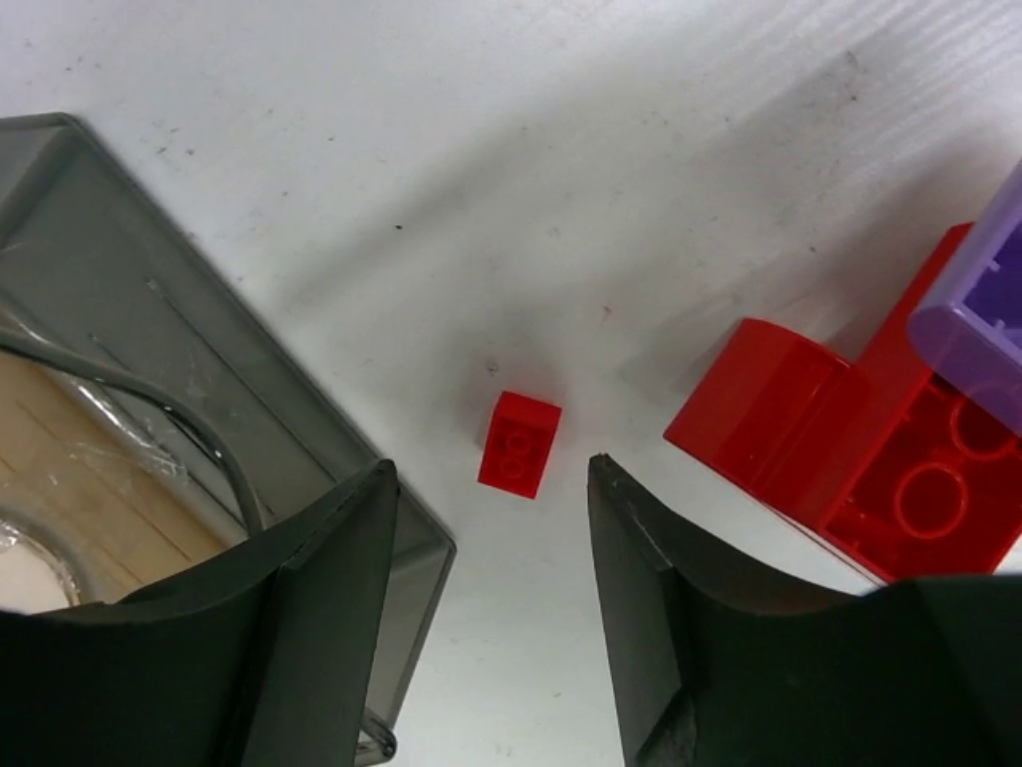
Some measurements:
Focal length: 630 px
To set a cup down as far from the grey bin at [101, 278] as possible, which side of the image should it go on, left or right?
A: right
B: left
A
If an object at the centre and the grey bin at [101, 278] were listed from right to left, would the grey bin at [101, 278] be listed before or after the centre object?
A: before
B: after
B
